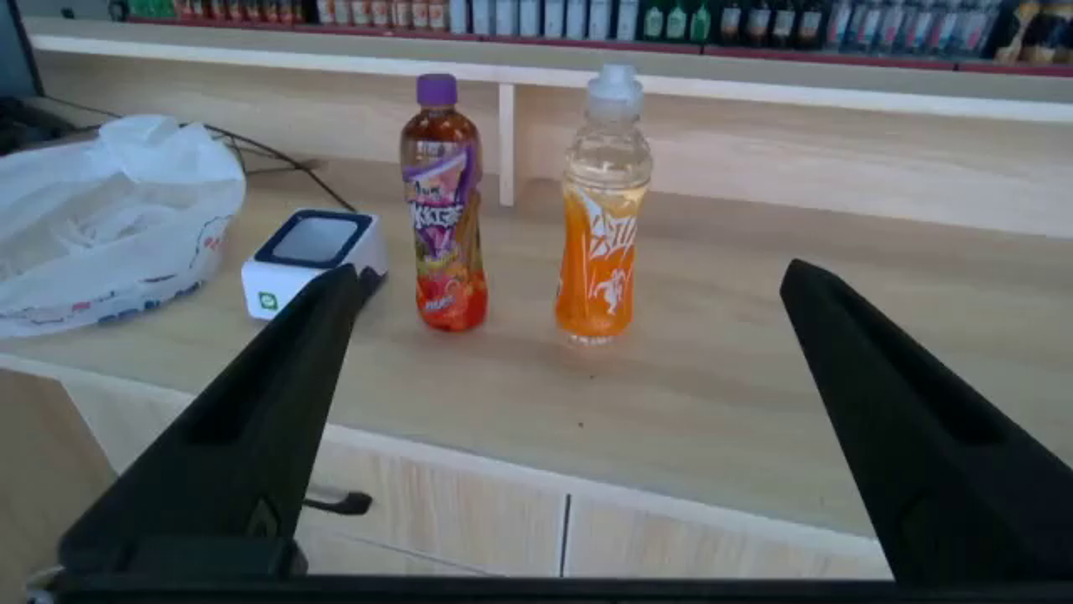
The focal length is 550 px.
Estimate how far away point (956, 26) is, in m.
1.73
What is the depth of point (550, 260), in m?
0.60
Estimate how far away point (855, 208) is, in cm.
70.4
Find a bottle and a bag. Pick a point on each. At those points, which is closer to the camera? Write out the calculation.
Bottle: pixel (609, 156), depth ≈ 36.7 cm
Bag: pixel (121, 202), depth ≈ 65.2 cm
Compare the depths: 36.7 < 65.2
Closer to the camera: bottle
